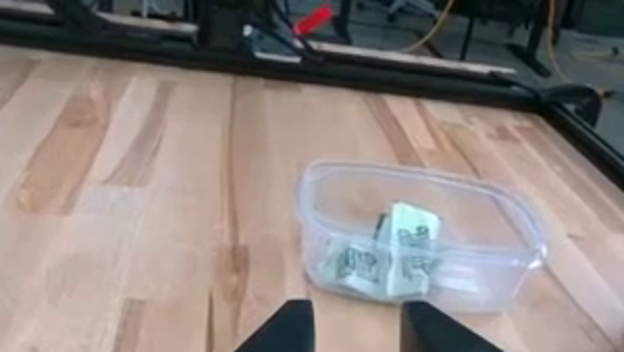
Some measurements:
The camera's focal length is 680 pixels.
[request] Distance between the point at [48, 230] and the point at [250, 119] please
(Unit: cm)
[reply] 25.4 centimeters
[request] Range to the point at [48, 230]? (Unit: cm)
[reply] 39.8 centimeters
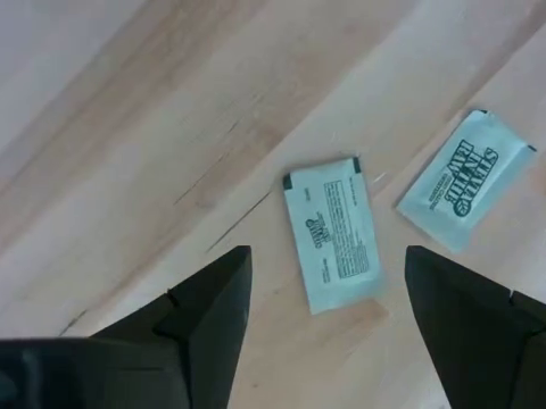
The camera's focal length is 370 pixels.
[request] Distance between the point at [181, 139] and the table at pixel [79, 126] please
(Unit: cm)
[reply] 4.0 centimeters
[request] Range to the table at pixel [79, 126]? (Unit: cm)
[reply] 15.3 centimeters
